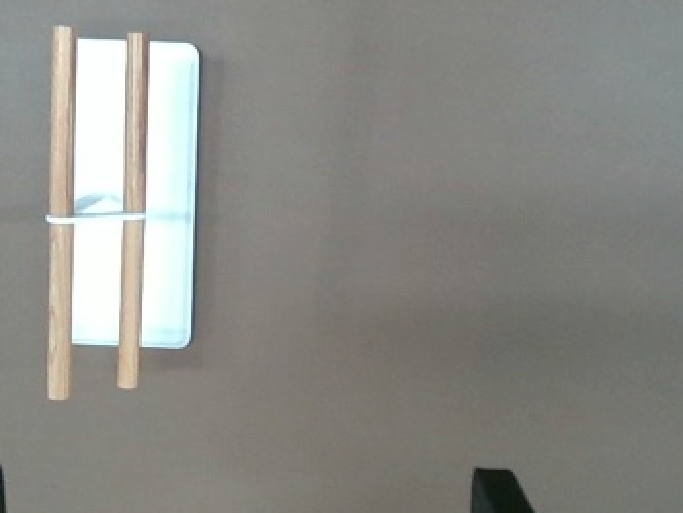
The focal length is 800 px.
- Depth reading at the point at (3, 356)? I need it in inches. No need to be exact.
- Around 25 inches
- Please tell me the depth of the point at (667, 409) as seen from the camera. I need it in inches. No need to be exact.
- Around 27 inches
- How far away does the point at (66, 232) sit from the point where this was shot? I need it in inches. No need to be exact.
- Around 21 inches
- Length of the straight line joining the point at (17, 228) and the point at (136, 278)? I need it in inches. No need to be exact.
- Around 6 inches
- How distant is the point at (511, 79) from the point at (3, 255)? I need it in inches. No need to be exact.
- Around 17 inches
